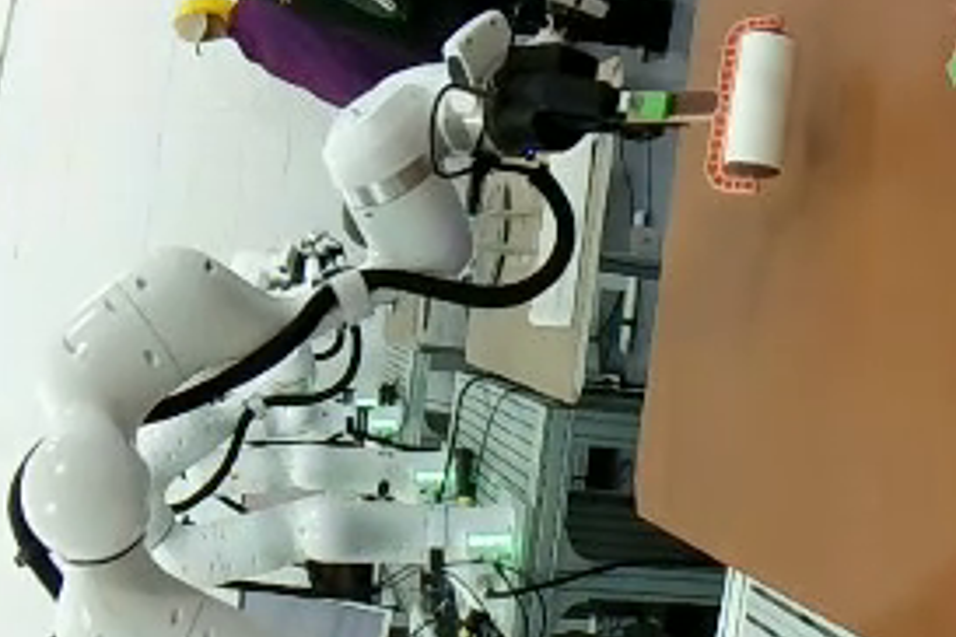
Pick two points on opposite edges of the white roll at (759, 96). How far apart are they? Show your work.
Physical size ≈ 11.1 cm
Endpoints: (751, 177), (766, 34)
Size in pixels = √((766 - 751)² + (177 - 34)²) = 144 px
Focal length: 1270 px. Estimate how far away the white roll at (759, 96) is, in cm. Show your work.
Distance = focal length × physical size / size in pixels = 1270 × 11.1 / 144 = 97.9 cm
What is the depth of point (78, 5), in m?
4.03
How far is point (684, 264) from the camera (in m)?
1.34
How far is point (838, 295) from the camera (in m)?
0.96
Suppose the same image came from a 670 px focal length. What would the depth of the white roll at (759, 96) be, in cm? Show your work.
Distance = focal length × physical size / size in pixels = 670 × 11.1 / 144 = 51.6 cm
